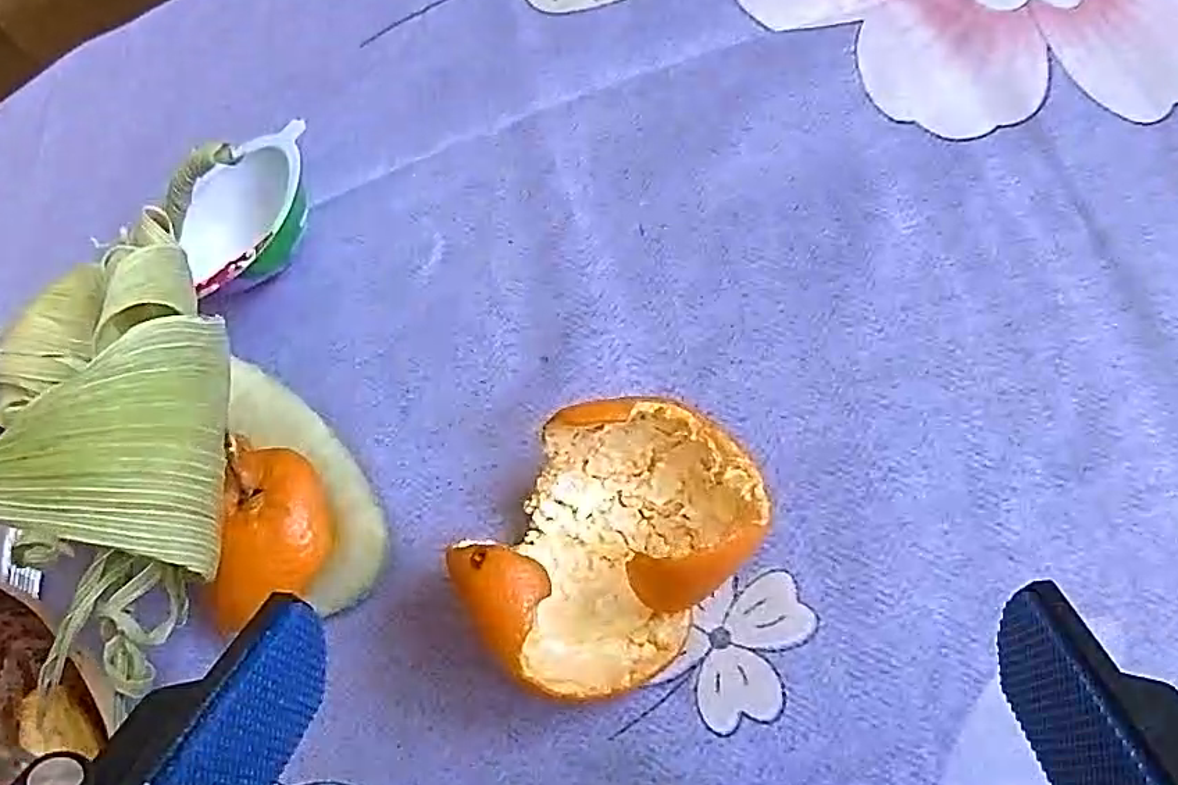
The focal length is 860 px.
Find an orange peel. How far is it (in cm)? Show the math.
Pixel: (648, 506)
Edges: (509, 671), (706, 415)
Span in pixels = √((706 - 509)² + (671 - 415)²) = 323 px
True span ≈ 6.2 cm
Depth = focal length · true span / span in pixels = 860 · 6.2 / 323 = 16.5 cm
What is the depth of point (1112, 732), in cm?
7.7
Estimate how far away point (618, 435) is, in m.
0.165
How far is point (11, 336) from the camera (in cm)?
19.0
